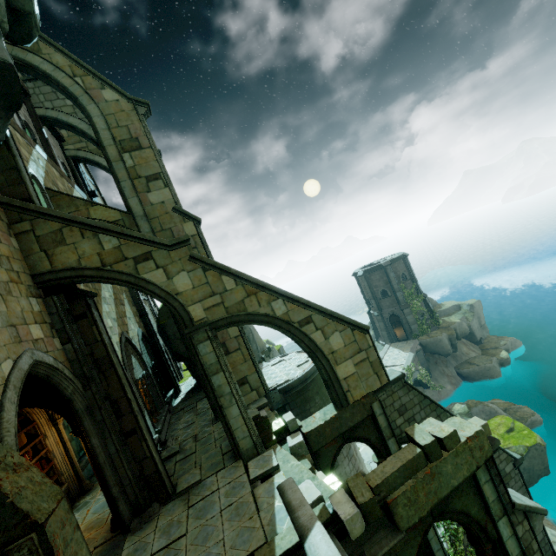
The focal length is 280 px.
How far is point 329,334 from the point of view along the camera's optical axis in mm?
10430

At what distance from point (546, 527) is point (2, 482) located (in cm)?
2357

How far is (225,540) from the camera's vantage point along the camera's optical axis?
625 centimetres

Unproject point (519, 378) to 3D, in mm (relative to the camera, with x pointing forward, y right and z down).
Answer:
(30141, 26138, 10879)

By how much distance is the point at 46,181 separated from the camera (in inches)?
503

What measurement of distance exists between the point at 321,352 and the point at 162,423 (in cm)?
896

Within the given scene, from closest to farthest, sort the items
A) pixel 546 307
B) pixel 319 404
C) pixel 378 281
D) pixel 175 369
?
pixel 319 404 → pixel 175 369 → pixel 378 281 → pixel 546 307

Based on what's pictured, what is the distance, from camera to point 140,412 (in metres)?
9.05

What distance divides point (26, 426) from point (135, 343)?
564cm

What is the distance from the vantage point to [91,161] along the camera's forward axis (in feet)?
67.9

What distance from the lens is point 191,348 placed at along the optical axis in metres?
9.13

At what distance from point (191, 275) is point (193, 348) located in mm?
2406

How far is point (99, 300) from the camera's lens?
13086 millimetres

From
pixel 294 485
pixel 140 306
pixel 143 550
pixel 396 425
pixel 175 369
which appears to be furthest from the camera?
pixel 175 369

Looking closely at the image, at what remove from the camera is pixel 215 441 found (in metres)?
11.2

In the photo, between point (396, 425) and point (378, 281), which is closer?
point (396, 425)

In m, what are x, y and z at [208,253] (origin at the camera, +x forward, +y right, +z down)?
(13.80, -3.43, -1.23)

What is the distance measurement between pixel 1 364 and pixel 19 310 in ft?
5.90

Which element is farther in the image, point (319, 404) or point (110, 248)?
point (319, 404)

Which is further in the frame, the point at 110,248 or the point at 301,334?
the point at 301,334

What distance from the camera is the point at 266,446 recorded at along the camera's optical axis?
9.62 m

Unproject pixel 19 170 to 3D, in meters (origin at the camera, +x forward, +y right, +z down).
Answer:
(8.51, -7.91, -3.28)

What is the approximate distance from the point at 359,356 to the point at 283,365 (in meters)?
7.65
